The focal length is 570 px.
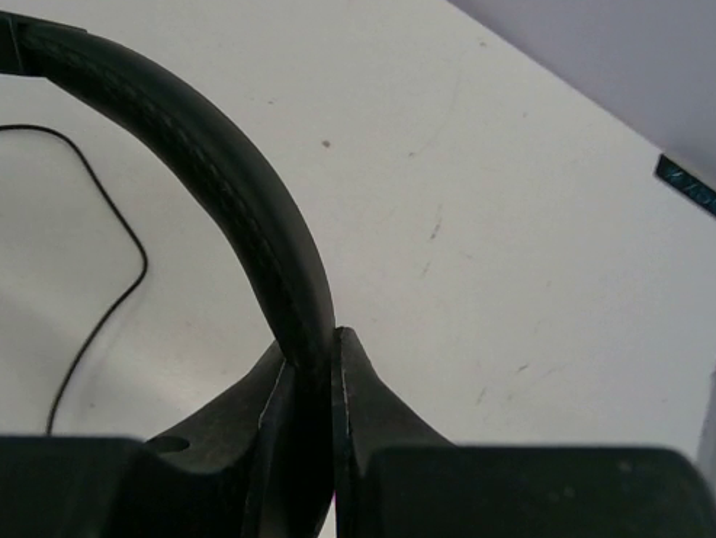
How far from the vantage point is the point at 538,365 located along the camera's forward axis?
1.472 feet

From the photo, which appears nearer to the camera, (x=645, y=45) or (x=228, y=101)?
(x=228, y=101)

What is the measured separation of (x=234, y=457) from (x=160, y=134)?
6.2 cm

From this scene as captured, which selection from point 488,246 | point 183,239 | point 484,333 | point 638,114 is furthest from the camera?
point 638,114

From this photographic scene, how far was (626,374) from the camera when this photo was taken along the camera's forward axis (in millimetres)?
471

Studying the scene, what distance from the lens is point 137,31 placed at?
0.446 metres

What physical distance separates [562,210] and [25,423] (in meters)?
0.446

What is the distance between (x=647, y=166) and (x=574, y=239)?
13.3cm

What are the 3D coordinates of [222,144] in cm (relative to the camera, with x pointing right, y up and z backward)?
(-2.5, 2.3, -10.6)

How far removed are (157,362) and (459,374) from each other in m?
0.216

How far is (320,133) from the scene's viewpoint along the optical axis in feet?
1.520

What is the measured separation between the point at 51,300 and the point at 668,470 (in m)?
0.391

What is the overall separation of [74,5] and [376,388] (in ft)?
1.512

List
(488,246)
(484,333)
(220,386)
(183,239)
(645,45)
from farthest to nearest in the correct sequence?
(645,45) → (488,246) → (484,333) → (183,239) → (220,386)

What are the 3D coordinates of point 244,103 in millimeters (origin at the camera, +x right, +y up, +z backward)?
(-90, 131, -452)

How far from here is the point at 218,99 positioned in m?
0.447

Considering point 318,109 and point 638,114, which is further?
point 638,114

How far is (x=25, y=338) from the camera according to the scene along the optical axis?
347mm

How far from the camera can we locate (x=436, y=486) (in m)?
0.036

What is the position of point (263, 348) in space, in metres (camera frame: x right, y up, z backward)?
(-0.065, -0.055, -0.390)

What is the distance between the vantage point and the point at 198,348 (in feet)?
1.235

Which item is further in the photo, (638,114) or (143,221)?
(638,114)

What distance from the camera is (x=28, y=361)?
34.3 centimetres
